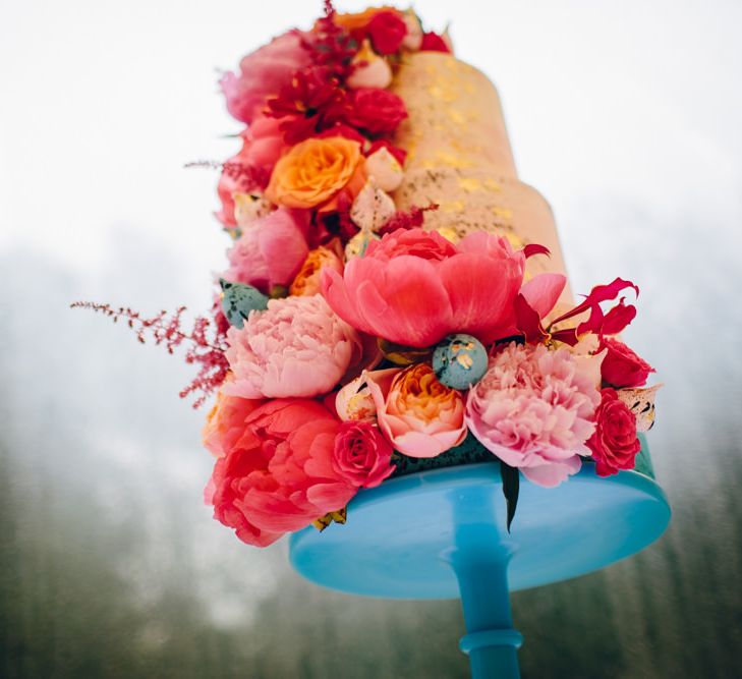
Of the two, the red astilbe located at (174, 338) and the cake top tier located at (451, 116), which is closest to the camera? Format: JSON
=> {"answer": "red astilbe"}
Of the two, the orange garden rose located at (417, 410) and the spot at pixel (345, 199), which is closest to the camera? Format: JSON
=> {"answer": "orange garden rose located at (417, 410)"}
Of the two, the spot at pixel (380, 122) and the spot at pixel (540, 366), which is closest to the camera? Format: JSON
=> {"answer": "spot at pixel (540, 366)"}
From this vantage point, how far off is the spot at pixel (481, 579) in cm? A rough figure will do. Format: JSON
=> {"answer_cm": 67}
